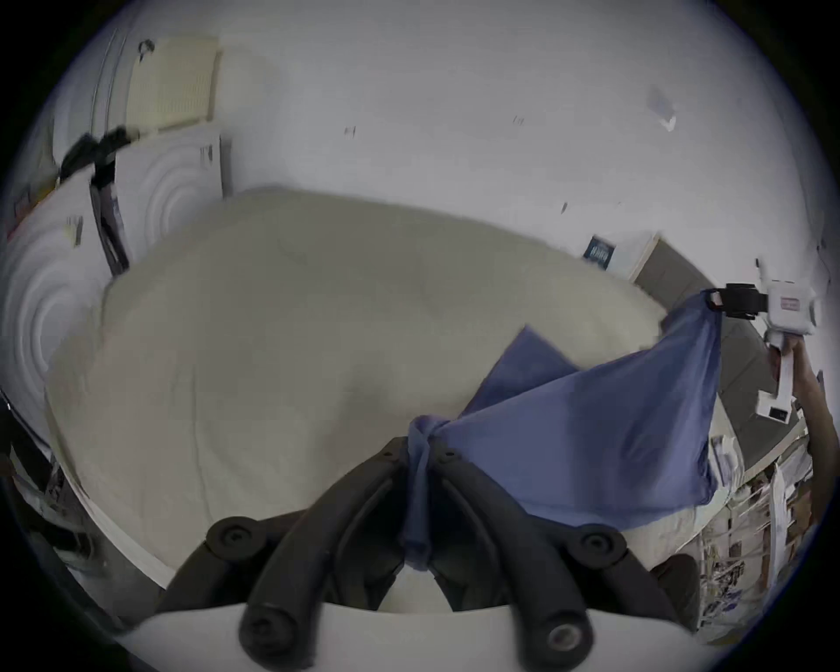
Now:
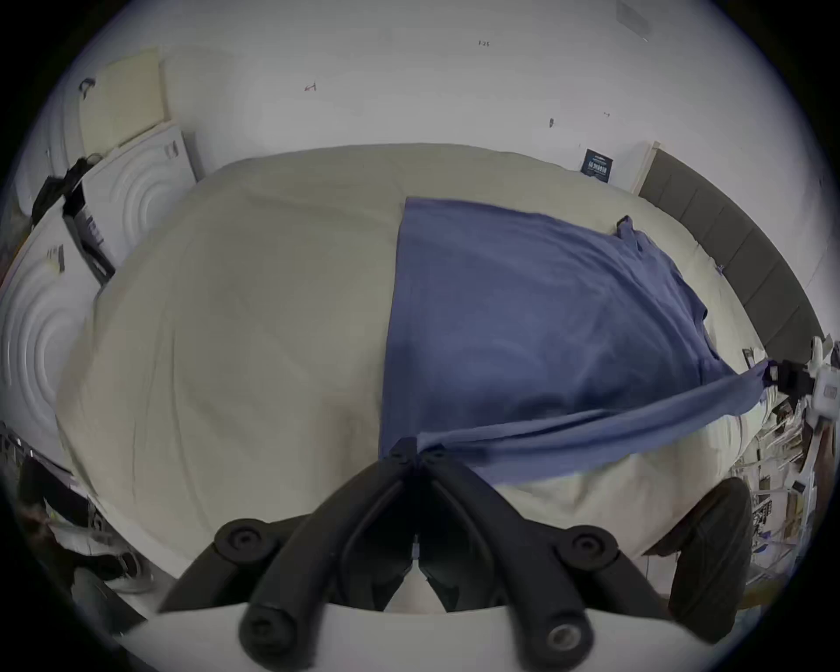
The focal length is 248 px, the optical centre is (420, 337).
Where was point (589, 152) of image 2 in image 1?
[594, 239]
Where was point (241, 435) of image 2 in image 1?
[263, 494]
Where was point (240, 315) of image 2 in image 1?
[264, 379]
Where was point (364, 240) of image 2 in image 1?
[384, 329]
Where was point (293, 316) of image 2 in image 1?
[317, 395]
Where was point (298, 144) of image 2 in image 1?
[327, 188]
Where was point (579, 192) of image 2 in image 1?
[577, 287]
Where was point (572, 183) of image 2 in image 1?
[573, 275]
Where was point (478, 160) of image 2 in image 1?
[491, 245]
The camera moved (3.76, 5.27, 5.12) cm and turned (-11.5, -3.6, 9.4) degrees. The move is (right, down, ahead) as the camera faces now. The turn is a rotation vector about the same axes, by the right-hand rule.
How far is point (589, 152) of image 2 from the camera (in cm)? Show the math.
Match in image 1: (594, 239)
Lens distortion: too large to triangulate
Estimated depth ≈ 75.2 cm
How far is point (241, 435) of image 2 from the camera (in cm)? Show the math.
Match in image 1: (263, 494)
Lens distortion: too large to triangulate
Estimated depth ≈ 17.0 cm
